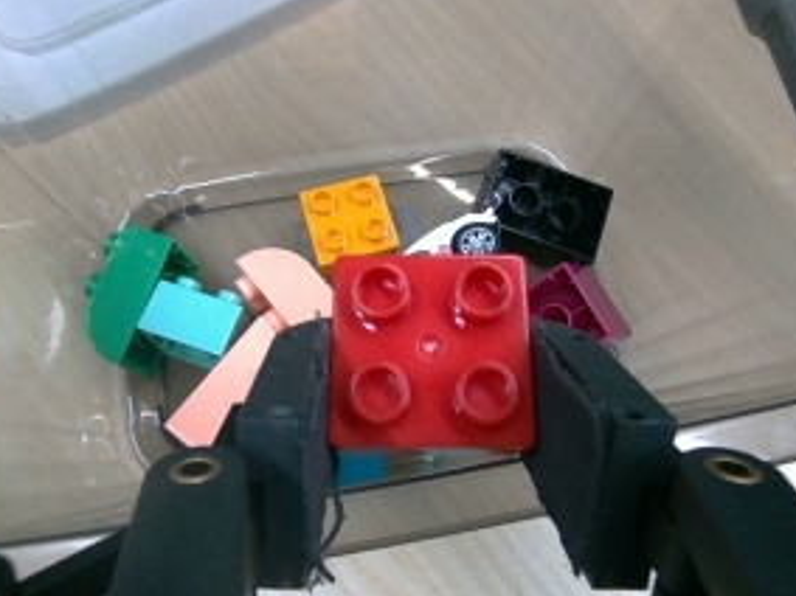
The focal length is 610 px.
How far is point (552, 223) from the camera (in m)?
0.23
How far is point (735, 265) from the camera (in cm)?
26.1
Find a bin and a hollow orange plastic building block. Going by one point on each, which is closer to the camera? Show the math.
Bin: at (743, 105), depth ≈ 28.4 cm
Hollow orange plastic building block: at (344, 209), depth ≈ 23.3 cm
Depths: 23.3 < 28.4
Closer: hollow orange plastic building block
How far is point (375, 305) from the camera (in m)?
0.10
